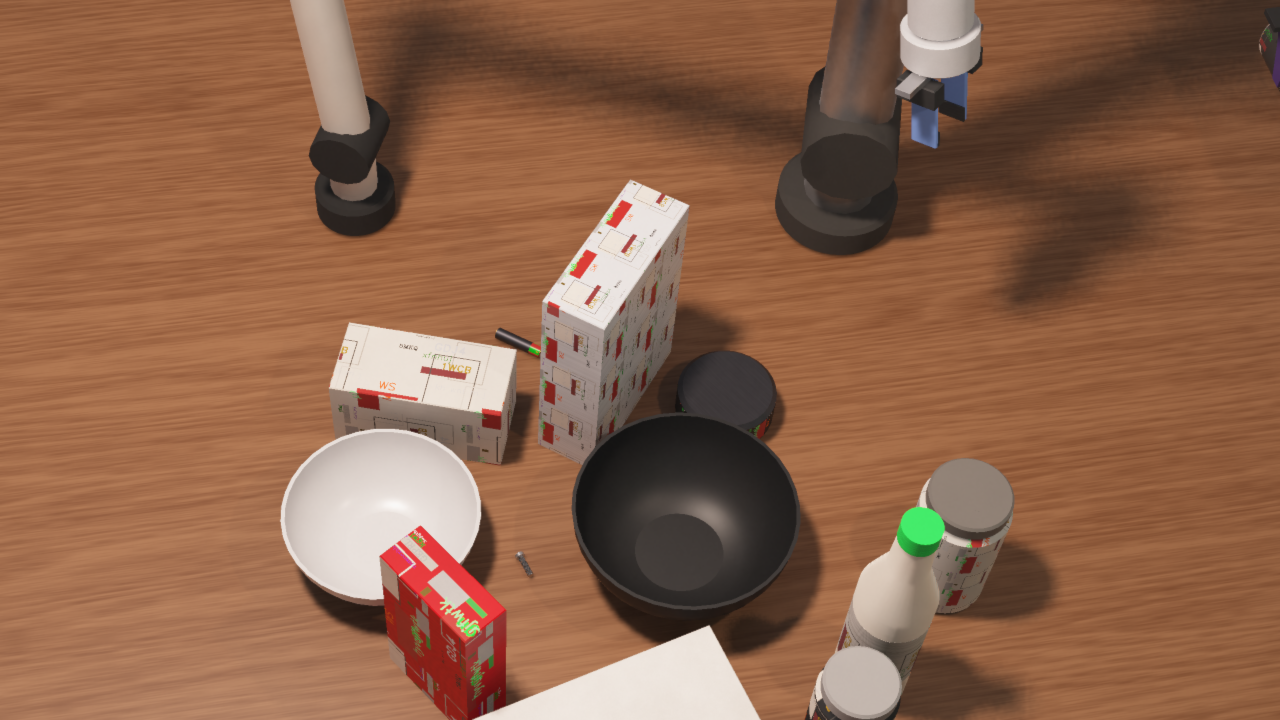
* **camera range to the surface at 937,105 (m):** 1.37
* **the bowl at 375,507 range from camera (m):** 1.49
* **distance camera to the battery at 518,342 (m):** 1.59
